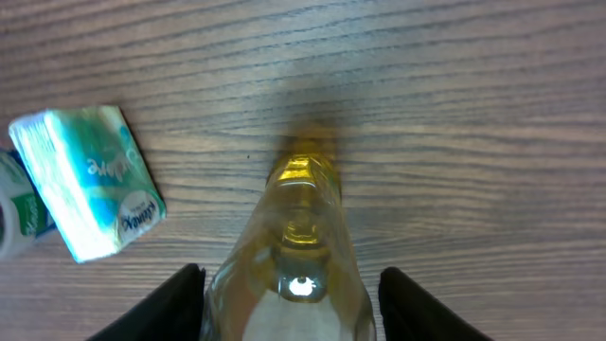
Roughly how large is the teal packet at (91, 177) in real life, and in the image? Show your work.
Real size ≈ 7.2 cm
Opposite edges: (58, 110), (125, 244)
Apparent size = √((125 − 58)² + (244 − 110)²) = 150 px
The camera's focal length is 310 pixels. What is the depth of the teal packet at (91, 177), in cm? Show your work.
Distance from the camera = focal length × real size ÷ apparent size = 310 × 7.2 ÷ 150 = 14.9 cm
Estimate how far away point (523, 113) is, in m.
0.176
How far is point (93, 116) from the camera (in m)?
0.161
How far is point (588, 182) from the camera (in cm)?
18.4
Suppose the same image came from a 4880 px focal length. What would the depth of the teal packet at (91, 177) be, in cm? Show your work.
Distance from the camera = focal length × real size ÷ apparent size = 4880 × 7.2 ÷ 150 = 234.2 cm
